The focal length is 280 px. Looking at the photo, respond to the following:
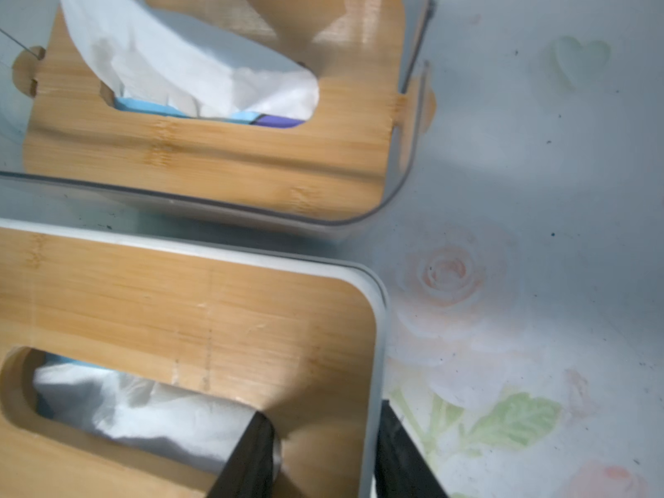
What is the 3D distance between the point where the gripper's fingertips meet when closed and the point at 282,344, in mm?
28

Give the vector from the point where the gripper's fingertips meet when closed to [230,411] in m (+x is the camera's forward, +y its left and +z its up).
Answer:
(0.004, 0.032, -0.002)

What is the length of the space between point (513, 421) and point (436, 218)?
5.01 inches

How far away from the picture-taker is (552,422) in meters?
0.178

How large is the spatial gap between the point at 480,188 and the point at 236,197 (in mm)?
160

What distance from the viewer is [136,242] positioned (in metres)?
0.104

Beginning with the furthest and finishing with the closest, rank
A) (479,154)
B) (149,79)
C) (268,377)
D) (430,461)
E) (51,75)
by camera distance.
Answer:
(479,154)
(430,461)
(51,75)
(149,79)
(268,377)

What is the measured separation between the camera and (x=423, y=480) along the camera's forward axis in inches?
2.48

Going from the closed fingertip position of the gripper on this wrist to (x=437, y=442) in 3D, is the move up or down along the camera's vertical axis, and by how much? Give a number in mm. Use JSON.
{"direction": "down", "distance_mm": 61}

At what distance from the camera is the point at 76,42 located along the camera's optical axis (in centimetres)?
9.7

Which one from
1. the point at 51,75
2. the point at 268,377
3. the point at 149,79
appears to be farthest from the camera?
the point at 51,75

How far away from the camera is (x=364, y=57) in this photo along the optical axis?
0.126 meters

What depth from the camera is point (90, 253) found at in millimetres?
105

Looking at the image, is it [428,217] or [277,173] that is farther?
[428,217]

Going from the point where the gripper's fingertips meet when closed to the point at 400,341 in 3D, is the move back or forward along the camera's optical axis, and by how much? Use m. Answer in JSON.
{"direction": "forward", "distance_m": 0.092}

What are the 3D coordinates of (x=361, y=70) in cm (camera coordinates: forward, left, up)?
(12.6, -1.2, 7.3)

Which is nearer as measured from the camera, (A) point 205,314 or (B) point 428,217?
(A) point 205,314

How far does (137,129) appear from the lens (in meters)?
0.128

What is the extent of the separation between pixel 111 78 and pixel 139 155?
1.21 inches

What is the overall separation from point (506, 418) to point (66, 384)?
236mm

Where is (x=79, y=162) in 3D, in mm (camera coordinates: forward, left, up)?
(127, 120, 38)

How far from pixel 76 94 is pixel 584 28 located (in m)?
0.312

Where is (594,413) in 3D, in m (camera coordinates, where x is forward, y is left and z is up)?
(0.177, -0.159, -0.094)

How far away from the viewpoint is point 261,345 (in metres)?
0.088

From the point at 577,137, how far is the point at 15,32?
0.444 metres

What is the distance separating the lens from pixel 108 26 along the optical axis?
0.271ft

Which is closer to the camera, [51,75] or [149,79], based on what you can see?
[149,79]
